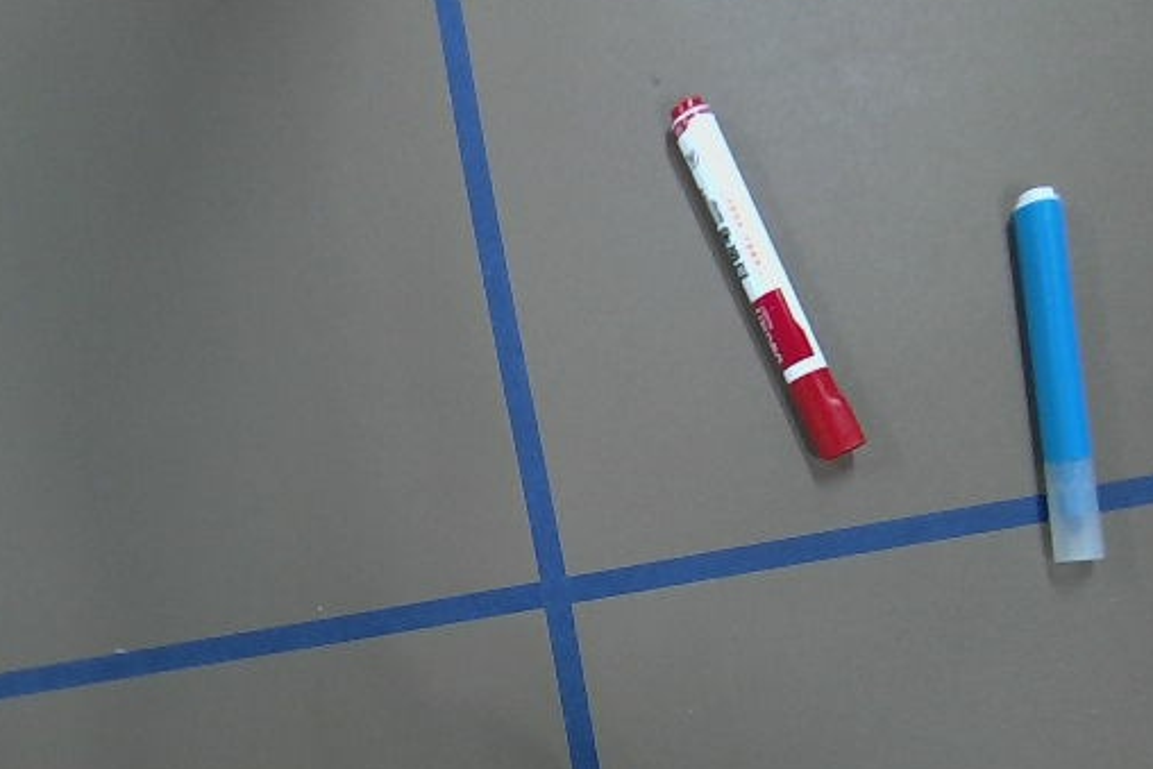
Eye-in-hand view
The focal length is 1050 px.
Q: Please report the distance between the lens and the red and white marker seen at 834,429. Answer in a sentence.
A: The depth is 0.381 m.
